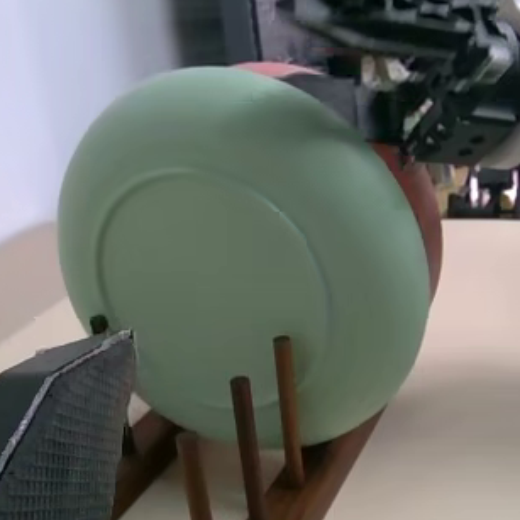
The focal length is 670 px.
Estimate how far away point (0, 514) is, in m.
0.06
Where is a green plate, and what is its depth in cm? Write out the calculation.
Location: (229, 219)
Edge pixels: (123, 98), (366, 417)
Apparent span = √((366 − 123)² + (417 − 98)²) = 401 px
Physical span ≈ 18.0 cm
Depth = focal length × physical span / apparent span = 670 × 18.0 / 401 = 30.1 cm
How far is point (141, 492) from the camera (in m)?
0.34
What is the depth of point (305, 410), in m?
0.31
